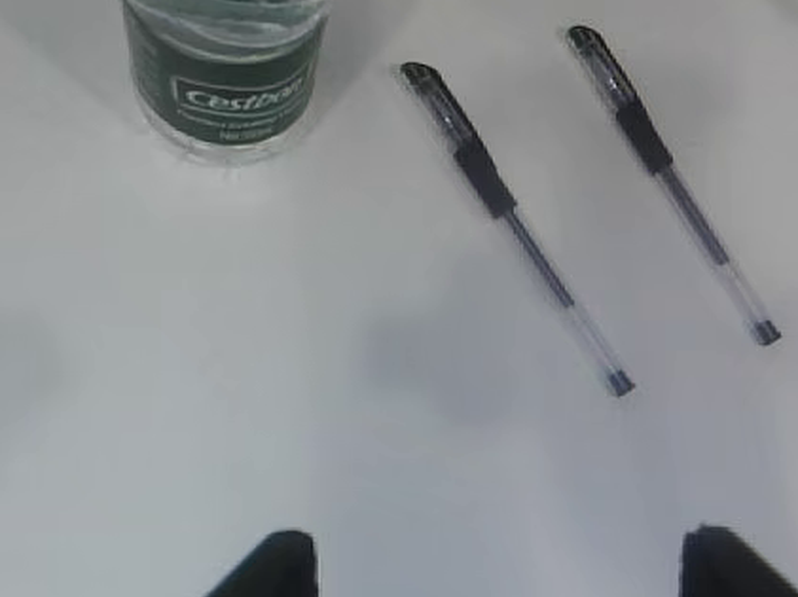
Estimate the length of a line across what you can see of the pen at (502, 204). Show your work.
Real span ≈ 14.9 cm
Edges: (413, 63), (623, 394)
Span in the image = √((623 − 413)² + (394 − 63)²) = 392 px
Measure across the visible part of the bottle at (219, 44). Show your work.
Real span ≈ 5.4 cm
Edges: (129, 44), (319, 44)
Span in the image = 319 − 129 = 190 px
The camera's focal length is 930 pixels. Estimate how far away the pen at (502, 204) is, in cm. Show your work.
Depth = focal length × real span / span in the image = 930 × 14.9 / 392 = 35.3 cm
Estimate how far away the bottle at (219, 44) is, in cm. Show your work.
Depth = focal length × real span / span in the image = 930 × 5.4 / 190 = 26.4 cm
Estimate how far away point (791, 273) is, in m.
0.386
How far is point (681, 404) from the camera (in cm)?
36.0
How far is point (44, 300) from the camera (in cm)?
30.8
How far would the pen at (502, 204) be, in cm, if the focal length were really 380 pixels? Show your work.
Depth = focal length × real span / span in the image = 380 × 14.9 / 392 = 14.4 cm
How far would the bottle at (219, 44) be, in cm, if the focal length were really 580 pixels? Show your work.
Depth = focal length × real span / span in the image = 580 × 5.4 / 190 = 16.5 cm
